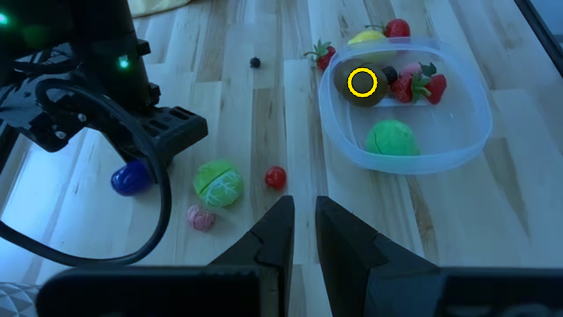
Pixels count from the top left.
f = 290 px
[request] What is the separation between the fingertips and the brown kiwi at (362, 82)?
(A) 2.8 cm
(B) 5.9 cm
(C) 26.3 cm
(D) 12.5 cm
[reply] (C) 26.3 cm
